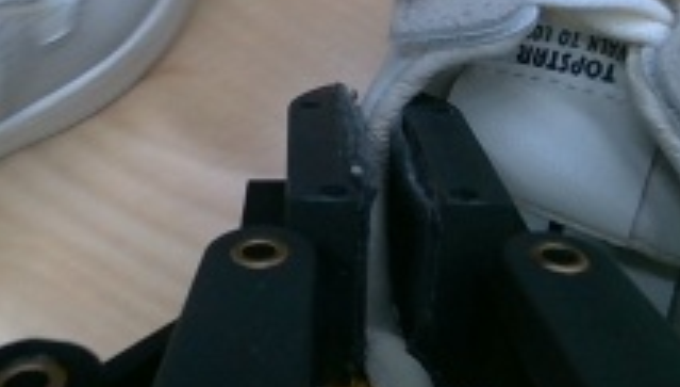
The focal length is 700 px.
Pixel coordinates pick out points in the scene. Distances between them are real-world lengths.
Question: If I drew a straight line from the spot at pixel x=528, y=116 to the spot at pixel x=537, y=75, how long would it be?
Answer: 0.6 cm

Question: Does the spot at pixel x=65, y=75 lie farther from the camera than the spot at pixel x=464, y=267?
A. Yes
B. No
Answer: A

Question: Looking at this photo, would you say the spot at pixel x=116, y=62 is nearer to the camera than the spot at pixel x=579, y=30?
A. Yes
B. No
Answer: B

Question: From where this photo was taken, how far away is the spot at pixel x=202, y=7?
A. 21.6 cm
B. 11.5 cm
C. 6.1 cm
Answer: A

